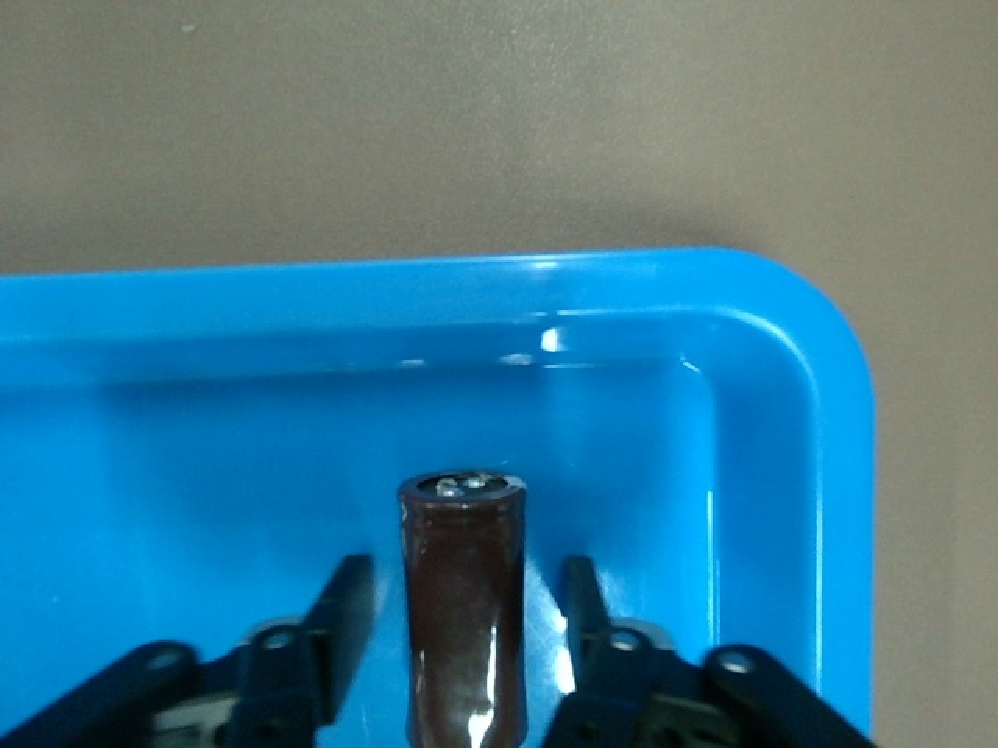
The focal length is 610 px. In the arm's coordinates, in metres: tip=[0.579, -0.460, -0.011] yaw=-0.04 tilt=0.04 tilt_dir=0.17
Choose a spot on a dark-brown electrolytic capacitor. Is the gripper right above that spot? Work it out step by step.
Dark-brown electrolytic capacitor: at (462, 600)
Going straight down, the gripper lands at: (466, 609)
Gap right in the image ~ 0.000 m
Gap up in the image ~ 0.018 m
Image right, in the arm's axes = (cos(yaw), sin(yaw)) = (cos(-0.04), sin(-0.04)) = (0.999, -0.040)
Image up, in the arm's axes = (-sin(yaw), cos(yaw)) = (0.040, 0.999)
Move = gap right * image right + gap up * image up = 0.000 * (0.999, -0.040) + 0.018 * (0.040, 0.999) = (0.001, 0.018) m
Goal = tip + move = (0.579, -0.460) + (0.001, 0.018) = (0.580, -0.442) m
Length of the move = sqrt(0.001**2 + 0.018**2) = 0.018 m
Lined up (within 0.02 m)? 0.018 < 0.02, so yes
